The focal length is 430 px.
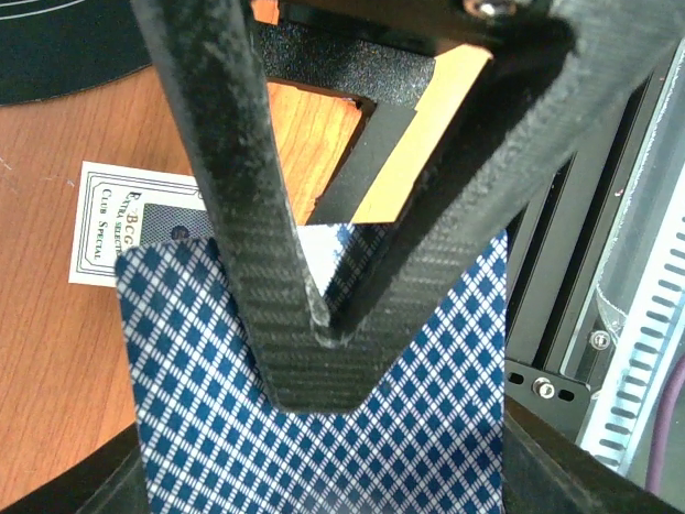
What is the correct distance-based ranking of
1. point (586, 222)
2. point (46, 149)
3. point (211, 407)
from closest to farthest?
1. point (211, 407)
2. point (46, 149)
3. point (586, 222)

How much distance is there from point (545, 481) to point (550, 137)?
51mm

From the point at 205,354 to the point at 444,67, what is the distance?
0.249 m

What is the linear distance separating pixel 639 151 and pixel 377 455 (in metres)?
0.294

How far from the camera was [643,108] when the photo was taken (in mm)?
271

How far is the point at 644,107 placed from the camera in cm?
27.1

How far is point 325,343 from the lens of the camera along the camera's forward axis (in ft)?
0.216

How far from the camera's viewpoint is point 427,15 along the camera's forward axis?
5.4 centimetres

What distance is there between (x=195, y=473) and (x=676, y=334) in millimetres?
326

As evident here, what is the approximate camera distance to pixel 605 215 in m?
0.272

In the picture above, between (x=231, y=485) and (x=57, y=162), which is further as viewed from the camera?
(x=57, y=162)

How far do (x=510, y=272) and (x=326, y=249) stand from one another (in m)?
0.230

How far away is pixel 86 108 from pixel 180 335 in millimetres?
238

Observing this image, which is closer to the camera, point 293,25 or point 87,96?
point 293,25

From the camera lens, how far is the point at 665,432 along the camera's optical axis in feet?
0.868

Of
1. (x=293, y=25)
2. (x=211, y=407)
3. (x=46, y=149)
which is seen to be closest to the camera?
(x=211, y=407)

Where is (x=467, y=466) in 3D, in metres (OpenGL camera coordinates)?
(0.022, -0.037, -0.076)

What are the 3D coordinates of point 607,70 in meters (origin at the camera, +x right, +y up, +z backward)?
(0.031, 0.022, -0.050)

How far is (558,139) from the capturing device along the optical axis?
0.055 m

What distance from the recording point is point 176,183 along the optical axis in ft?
0.746

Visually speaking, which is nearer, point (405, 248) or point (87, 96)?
point (405, 248)

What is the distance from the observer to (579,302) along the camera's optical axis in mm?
273

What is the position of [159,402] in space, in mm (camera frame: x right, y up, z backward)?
(-26, -21, -60)
